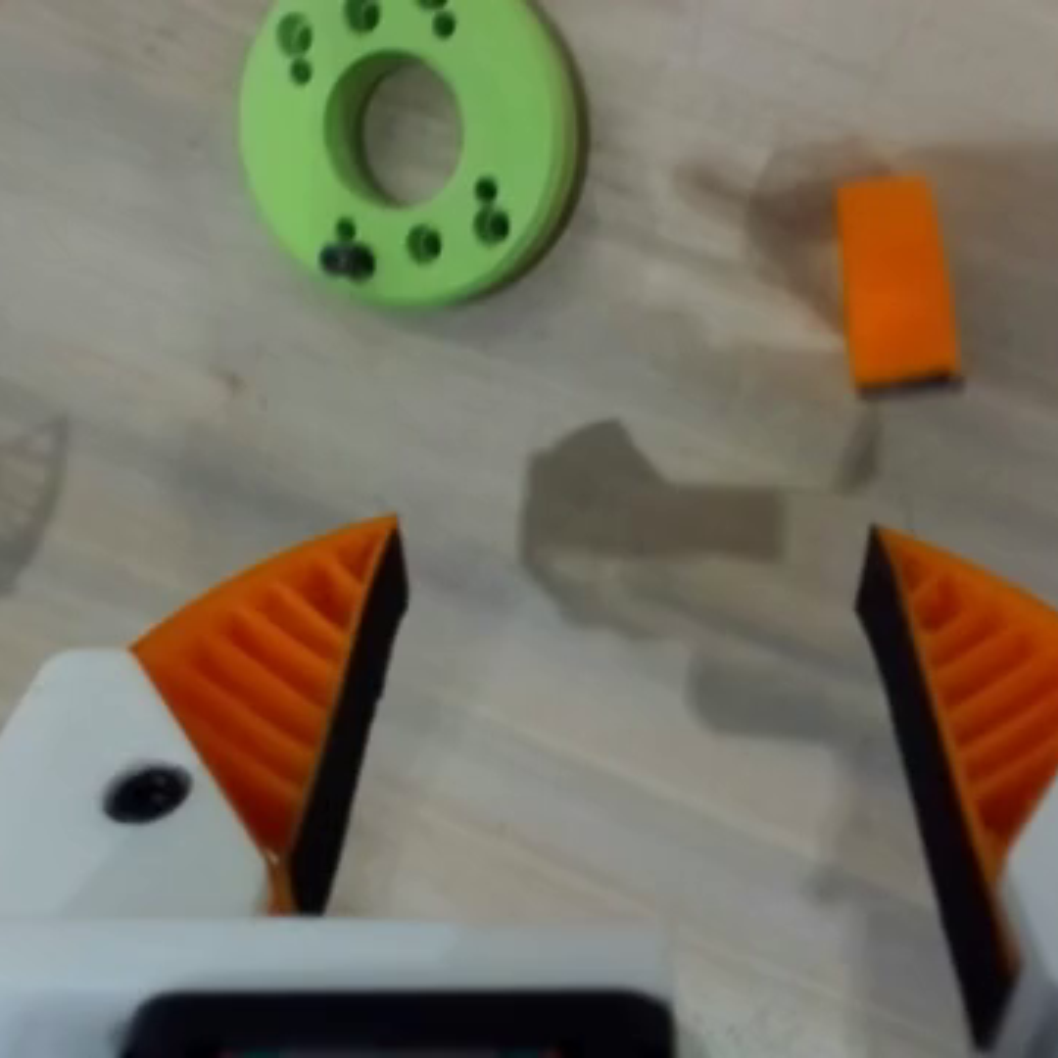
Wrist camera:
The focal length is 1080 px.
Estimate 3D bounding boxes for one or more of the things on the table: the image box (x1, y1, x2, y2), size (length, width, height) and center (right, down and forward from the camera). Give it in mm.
- orange rectangular block: [838, 176, 961, 391], [40, 20, 86], [79, -57, 234] mm

